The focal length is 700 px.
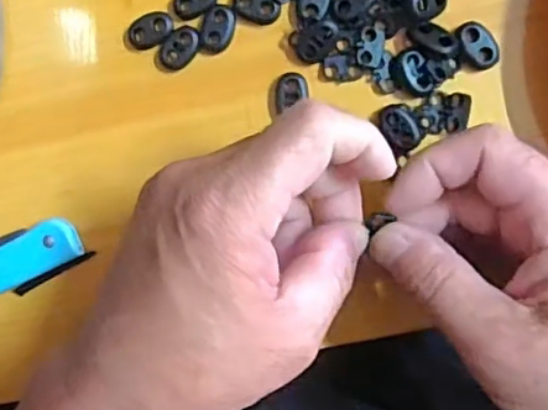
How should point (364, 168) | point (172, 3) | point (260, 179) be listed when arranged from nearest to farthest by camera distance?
point (260, 179) < point (364, 168) < point (172, 3)

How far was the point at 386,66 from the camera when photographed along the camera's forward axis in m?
0.313

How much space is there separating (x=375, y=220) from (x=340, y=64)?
77 millimetres

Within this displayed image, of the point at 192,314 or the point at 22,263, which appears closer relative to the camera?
the point at 192,314

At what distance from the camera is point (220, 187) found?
0.224 metres

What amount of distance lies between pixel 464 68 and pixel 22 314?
0.785 feet

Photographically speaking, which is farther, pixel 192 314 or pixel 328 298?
pixel 328 298

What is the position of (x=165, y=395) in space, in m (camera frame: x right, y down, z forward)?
(-0.035, 0.062, 0.228)

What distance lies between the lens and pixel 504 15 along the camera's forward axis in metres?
0.312

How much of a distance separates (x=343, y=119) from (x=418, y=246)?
0.213 feet

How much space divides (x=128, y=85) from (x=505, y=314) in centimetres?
18.7

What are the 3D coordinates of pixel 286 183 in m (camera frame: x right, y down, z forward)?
(0.004, -0.007, 0.228)

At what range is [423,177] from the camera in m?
0.265

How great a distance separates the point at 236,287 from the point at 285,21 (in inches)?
5.63

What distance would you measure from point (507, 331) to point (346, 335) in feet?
0.303

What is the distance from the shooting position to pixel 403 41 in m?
0.315

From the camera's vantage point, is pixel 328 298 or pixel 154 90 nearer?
pixel 328 298

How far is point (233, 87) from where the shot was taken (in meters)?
0.320

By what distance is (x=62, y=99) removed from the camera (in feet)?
1.049

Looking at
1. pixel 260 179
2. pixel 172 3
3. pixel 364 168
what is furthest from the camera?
pixel 172 3

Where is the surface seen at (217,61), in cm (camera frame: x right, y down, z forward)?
(-2.6, -6.7, 31.8)

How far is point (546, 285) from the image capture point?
0.832ft

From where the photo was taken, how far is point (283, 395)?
384mm
